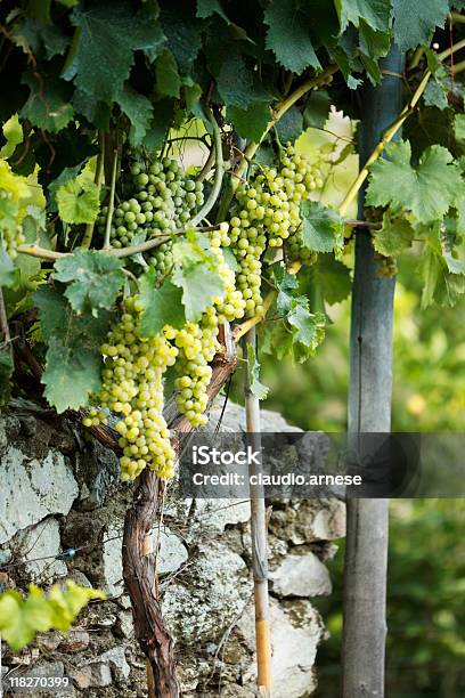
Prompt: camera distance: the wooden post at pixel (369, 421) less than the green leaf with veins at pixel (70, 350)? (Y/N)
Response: N

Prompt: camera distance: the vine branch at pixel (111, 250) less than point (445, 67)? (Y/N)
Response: Y

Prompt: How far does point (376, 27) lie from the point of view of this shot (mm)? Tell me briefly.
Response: Measured from the camera, point (376, 27) is 1649 millimetres away.

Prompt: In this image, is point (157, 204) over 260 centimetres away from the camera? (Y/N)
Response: N

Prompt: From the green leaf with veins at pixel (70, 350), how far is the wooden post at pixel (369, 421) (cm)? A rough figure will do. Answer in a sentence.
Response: The estimated distance from the wooden post at pixel (369, 421) to the green leaf with veins at pixel (70, 350) is 62 centimetres.

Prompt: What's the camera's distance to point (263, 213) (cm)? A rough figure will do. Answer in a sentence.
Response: From where the picture was taken, point (263, 213) is about 175 centimetres away.

